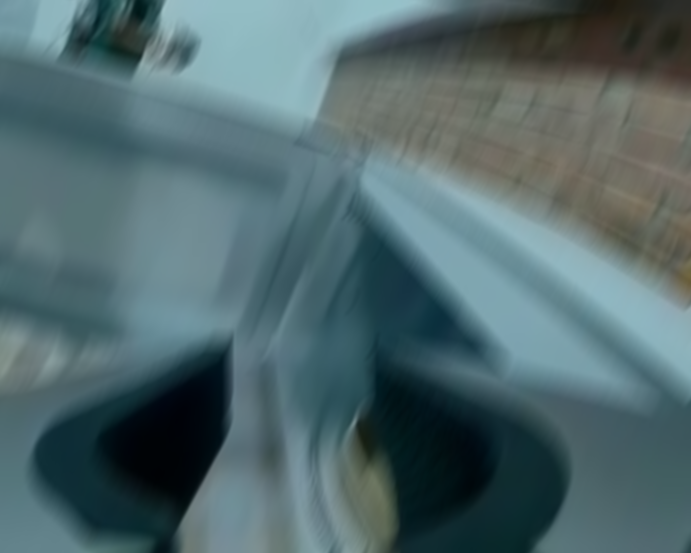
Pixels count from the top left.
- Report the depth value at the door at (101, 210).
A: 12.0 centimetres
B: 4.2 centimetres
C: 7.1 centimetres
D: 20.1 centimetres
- D
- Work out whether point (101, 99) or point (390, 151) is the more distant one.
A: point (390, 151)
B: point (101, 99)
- A
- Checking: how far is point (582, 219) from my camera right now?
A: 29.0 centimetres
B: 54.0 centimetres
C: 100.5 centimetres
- B
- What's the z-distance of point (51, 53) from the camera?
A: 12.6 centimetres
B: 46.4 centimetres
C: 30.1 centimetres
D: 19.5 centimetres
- A
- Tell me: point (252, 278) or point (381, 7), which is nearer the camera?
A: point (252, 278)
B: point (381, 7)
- A
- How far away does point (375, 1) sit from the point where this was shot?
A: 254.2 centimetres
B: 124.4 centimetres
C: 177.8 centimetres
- B
